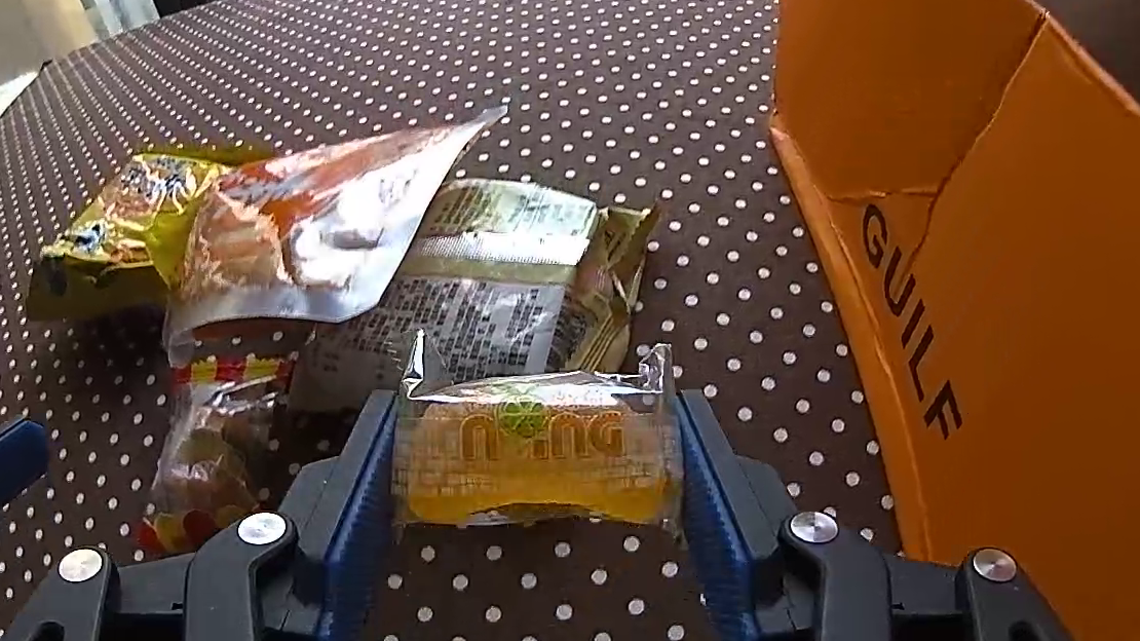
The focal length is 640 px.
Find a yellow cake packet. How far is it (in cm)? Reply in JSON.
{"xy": [554, 443], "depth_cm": 10.8}
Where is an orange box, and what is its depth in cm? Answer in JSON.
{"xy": [1045, 202], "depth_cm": 8.2}
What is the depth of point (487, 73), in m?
0.307
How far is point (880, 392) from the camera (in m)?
0.157
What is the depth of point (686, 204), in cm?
22.9
